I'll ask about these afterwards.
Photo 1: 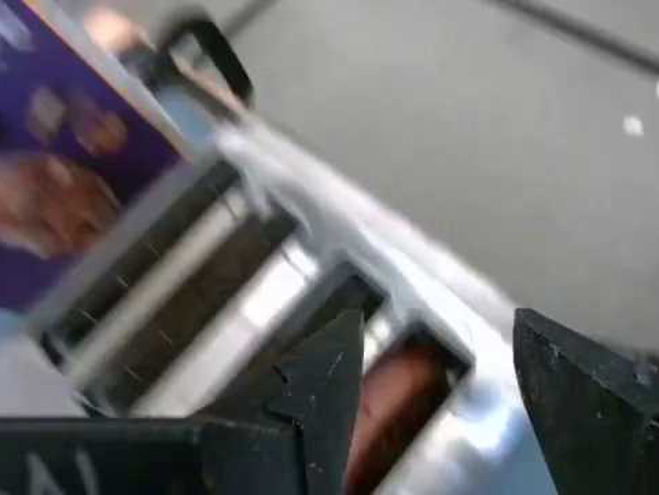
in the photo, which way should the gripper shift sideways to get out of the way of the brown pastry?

right

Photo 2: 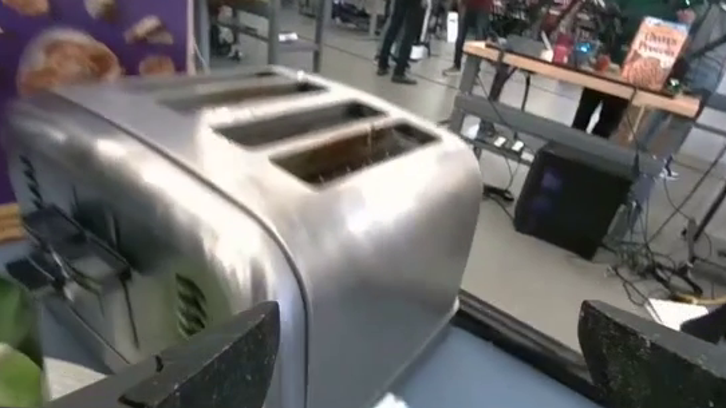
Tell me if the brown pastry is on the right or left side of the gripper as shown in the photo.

left

